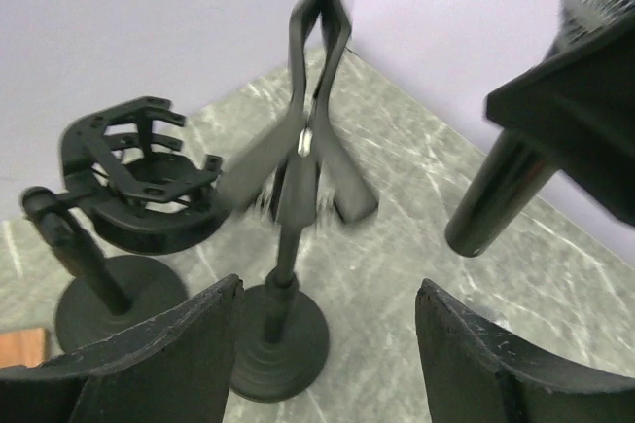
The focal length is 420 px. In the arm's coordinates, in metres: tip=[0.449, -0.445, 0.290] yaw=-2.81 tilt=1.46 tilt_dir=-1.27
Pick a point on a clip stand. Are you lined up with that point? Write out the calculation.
Clip stand: at (300, 175)
Spot straight below the gripper: (276, 415)
Error right in the picture ≈ -0.016 m (measured in the arm's xy plane; from this camera angle, the point appears right of the landing spot)
Error up in the picture ≈ 0.020 m
Picture right, in the arm's axes = (cos(yaw), sin(yaw)) = (cos(-2.81), sin(-2.81)) = (-0.946, -0.326)
Picture up, in the arm's axes = (-sin(yaw), cos(yaw)) = (0.326, -0.946)
Move = error right × picture right + error up × picture up = -0.016 × (-0.946, -0.326) + 0.020 × (0.326, -0.946) = (0.022, -0.014) m
Goal = tip + move = (0.449, -0.445) + (0.022, -0.014) = (0.471, -0.459) m
Distance to move = √(0.022² + (-0.014)²) = 0.026 m
Lined up (within 0.02 m)? 0.026 ≥ 0.02, so no
